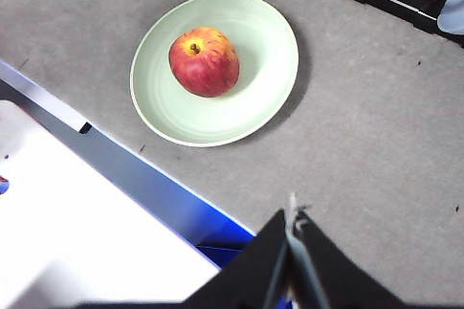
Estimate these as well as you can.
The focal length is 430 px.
### With a close-up lens at one fixed working distance, which of the apple or the green plate seen at (187, 119) would take less scanning to image completely?
1: the apple 2: the green plate
1

### Held at the same distance in front of a wrist camera, which would block less of the view, the green plate seen at (187, 119) or the apple?
1: the apple 2: the green plate
1

